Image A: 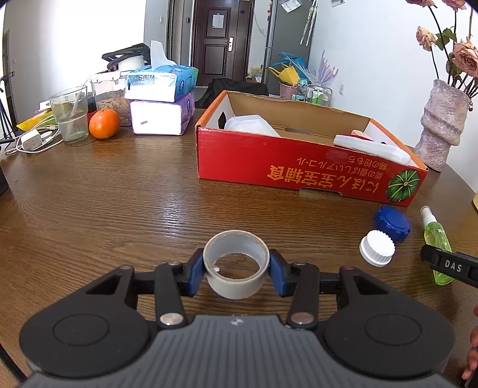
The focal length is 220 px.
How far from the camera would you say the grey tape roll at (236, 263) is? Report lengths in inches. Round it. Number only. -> 7
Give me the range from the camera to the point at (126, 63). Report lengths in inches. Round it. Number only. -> 14
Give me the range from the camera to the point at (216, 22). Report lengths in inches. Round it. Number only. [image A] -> 128
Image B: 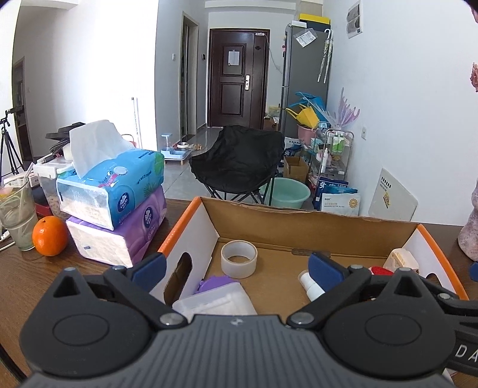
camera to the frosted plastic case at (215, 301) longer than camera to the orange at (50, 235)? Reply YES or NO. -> NO.
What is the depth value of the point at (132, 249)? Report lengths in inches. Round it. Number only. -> 10
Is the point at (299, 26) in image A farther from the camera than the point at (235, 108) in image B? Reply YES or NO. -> NO.
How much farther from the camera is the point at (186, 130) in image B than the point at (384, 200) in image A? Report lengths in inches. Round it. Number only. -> 125
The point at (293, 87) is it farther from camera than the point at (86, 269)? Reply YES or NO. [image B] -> YES.
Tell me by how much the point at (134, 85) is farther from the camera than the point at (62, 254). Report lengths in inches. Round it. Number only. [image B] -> 72
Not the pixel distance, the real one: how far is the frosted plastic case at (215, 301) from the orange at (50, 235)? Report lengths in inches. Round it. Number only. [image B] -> 10
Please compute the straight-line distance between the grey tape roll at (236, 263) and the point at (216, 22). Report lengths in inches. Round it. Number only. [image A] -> 182
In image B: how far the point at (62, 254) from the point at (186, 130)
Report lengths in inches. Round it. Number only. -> 137
